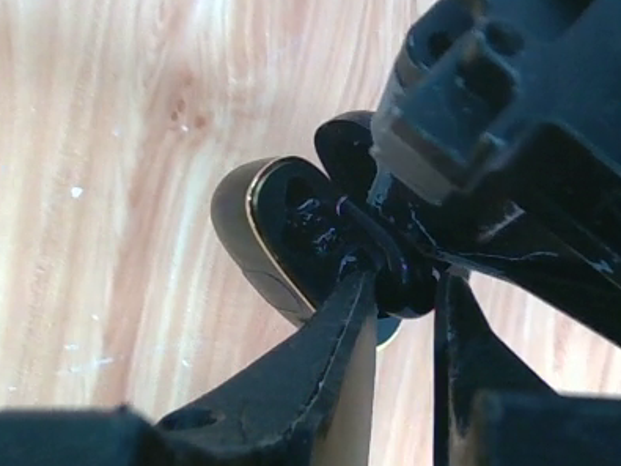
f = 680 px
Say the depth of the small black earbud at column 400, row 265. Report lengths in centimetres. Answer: 14.6 cm
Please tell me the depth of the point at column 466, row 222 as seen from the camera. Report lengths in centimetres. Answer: 12.6 cm
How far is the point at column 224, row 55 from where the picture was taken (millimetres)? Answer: 310 mm
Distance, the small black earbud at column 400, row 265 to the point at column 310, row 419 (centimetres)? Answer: 7.3 cm
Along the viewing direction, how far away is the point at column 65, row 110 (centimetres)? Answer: 28.6 cm
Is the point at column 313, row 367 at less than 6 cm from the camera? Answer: no
